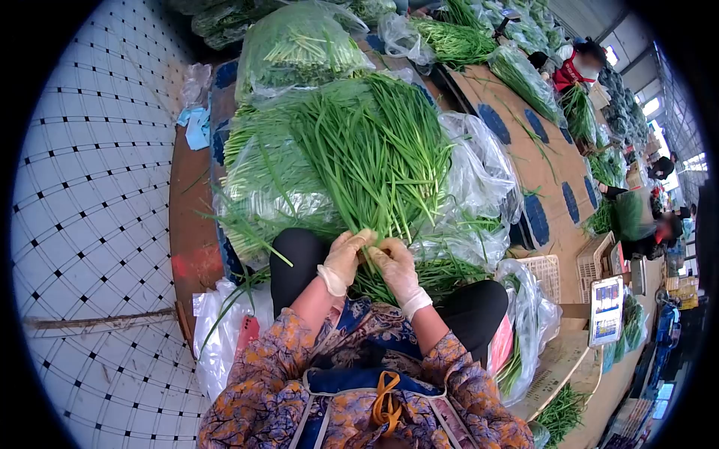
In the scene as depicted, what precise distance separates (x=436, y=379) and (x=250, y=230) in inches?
18.22

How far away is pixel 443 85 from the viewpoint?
973mm

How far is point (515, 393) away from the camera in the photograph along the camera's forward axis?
0.466m

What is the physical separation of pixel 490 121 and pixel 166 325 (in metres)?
1.660

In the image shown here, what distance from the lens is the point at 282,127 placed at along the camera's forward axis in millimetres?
502

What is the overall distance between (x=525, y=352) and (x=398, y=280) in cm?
51.0

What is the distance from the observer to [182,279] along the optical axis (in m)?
0.720

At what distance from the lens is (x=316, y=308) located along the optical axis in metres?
0.366

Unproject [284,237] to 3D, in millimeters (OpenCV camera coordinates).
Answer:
(-156, -1, 442)

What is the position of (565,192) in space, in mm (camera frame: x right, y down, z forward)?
(1107, -247, 876)

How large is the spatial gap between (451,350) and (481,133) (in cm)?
72.6

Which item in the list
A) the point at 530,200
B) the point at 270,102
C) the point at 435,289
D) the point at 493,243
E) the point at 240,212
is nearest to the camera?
the point at 240,212

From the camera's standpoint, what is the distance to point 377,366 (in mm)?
363

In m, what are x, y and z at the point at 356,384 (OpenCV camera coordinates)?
(-0.008, 0.188, 0.252)

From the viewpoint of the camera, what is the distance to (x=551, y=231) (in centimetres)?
77.9

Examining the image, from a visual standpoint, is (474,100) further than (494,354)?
Yes

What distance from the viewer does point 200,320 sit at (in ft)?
1.679

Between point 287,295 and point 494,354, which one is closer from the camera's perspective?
point 287,295

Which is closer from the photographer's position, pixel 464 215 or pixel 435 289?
pixel 464 215

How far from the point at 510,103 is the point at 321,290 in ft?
4.213

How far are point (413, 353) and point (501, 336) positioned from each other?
0.354 meters

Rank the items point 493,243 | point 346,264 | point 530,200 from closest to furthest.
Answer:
1. point 346,264
2. point 493,243
3. point 530,200

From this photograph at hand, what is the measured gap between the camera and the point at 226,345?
52.5 centimetres
